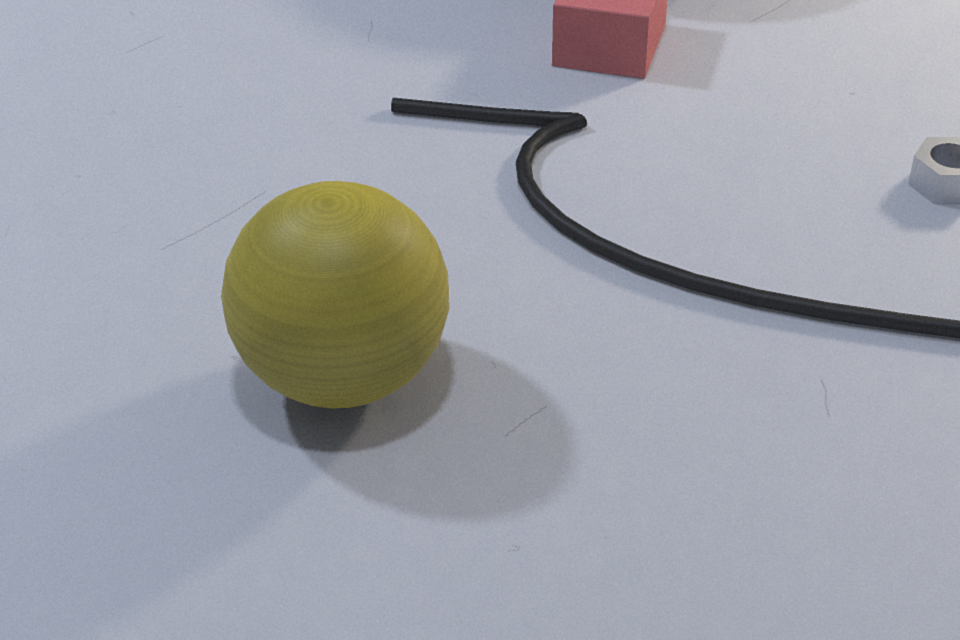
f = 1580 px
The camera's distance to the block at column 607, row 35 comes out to 66.6 cm.
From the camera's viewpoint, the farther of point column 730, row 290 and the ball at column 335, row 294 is point column 730, row 290.
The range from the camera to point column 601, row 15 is 66.1 cm.
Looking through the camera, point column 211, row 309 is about 56.2 cm away.
